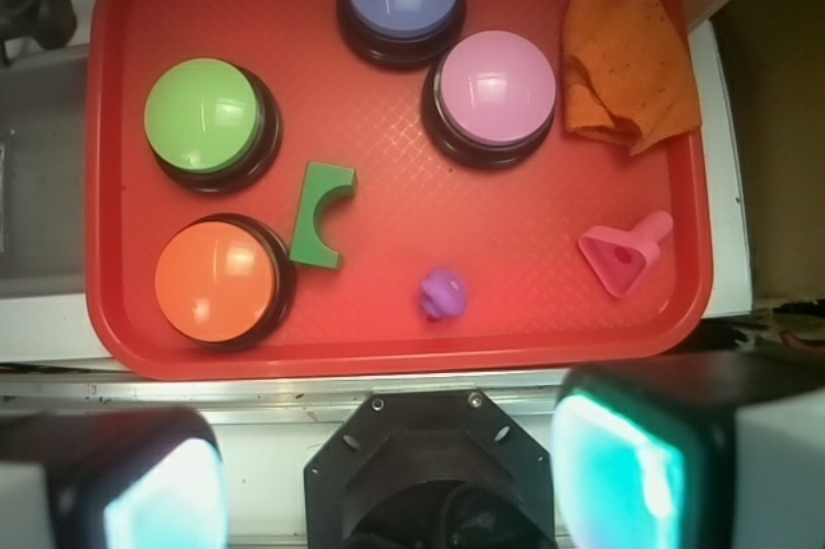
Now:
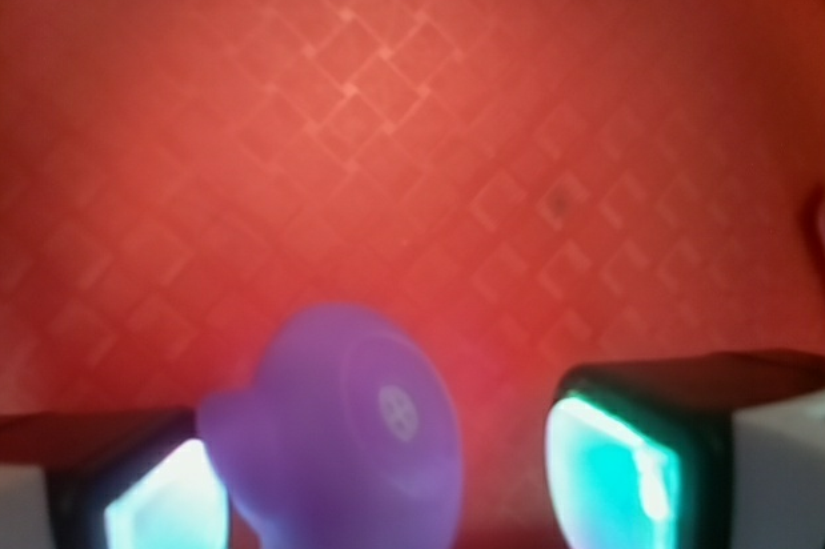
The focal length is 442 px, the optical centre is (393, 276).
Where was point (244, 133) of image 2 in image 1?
[419, 230]
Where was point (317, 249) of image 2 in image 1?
[435, 256]
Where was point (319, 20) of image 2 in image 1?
[435, 203]
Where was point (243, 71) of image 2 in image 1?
[418, 216]
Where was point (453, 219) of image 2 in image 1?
[467, 249]
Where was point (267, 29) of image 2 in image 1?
[423, 206]
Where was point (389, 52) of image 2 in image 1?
[451, 210]
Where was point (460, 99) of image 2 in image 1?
[468, 220]
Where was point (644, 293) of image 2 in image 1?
[519, 267]
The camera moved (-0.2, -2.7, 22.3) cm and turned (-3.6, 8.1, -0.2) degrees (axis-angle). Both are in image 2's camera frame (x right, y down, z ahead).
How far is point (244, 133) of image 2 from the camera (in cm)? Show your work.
In image 1: (419, 230)
Lens distortion: small
Without the rotation = (419, 230) rotated by (3.6, -8.1, 0.2) degrees = (357, 202)
Parallax in x = 357 - 244 = 113 px
Pixels from centre = 357 - 393 = -36 px
Depth = (focal length · move right - pixels from centre · move ahead) / parallax = (442 · (-0.2) - (-36) · 22.3) / 113 = (-88.4 - (-802.8)) / 113 = 714.4 / 113 = 6.3 cm
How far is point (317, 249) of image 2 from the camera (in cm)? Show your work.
In image 1: (435, 256)
Lens distortion: small
Without the rotation = (435, 256) rotated by (3.6, -8.1, 0.2) degrees = (373, 228)
Parallax in x = 373 - 317 = 56 px
Pixels from centre = 373 - 393 = -20 px
Depth = (focal length · move right - pixels from centre · move ahead) / parallax = (442 · (-0.2) - (-20) · 22.3) / 56 = (-88.4 - (-446)) / 56 = 357.6 / 56 = 6.4 cm
